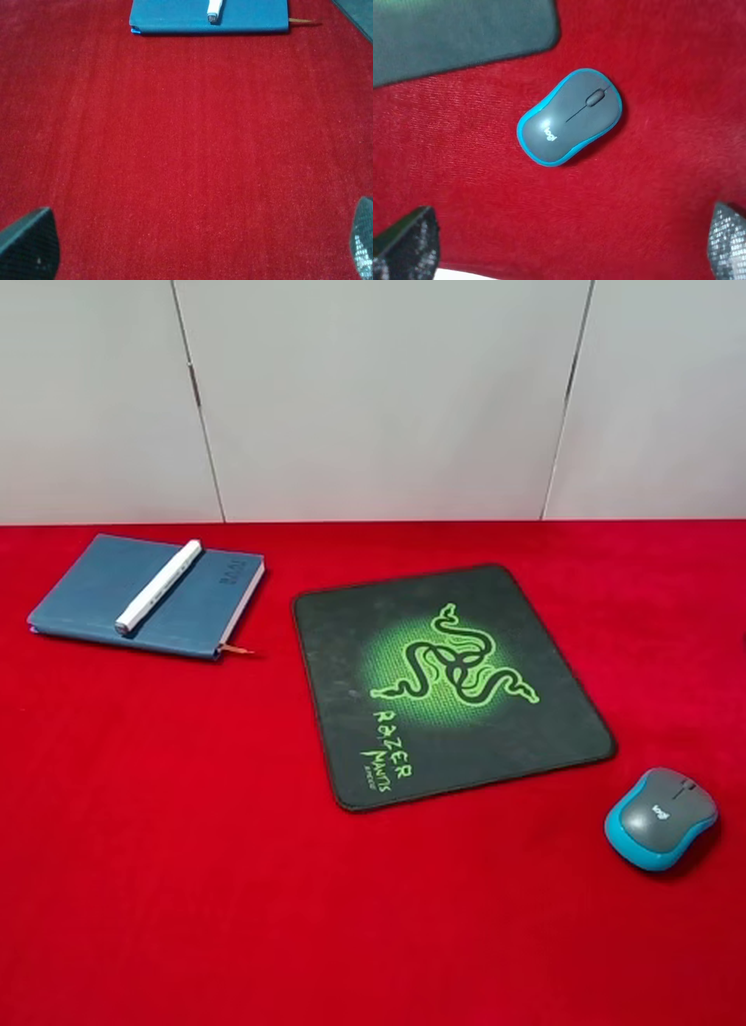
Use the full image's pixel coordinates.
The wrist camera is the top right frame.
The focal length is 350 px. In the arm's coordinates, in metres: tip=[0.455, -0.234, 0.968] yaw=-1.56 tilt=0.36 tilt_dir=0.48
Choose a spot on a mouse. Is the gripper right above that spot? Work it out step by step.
Mouse: pixel (570, 117)
Going straight down, the gripper lands at: (594, 155)
Gap right in the picture ≈ -0.019 m
Gap up in the picture ≈ 0.035 m
Picture right, in the arm's axes = (cos(yaw), sin(yaw)) = (cos(-1.56), sin(-1.56)) = (0.011, -1.000)
Picture up, in the arm's axes = (-sin(yaw), cos(yaw)) = (1.000, 0.011)
Move = gap right × picture right + gap up × picture up = -0.019 × (0.011, -1.000) + 0.035 × (1.000, 0.011) = (0.035, 0.019) m
Target = tip + move = (0.455, -0.234) + (0.035, 0.019) = (0.490, -0.215) m
Length of the move = √(0.035² + 0.019²) = 0.040 m
Lined up (within 0.02 m)? 0.040 ≥ 0.02, so no
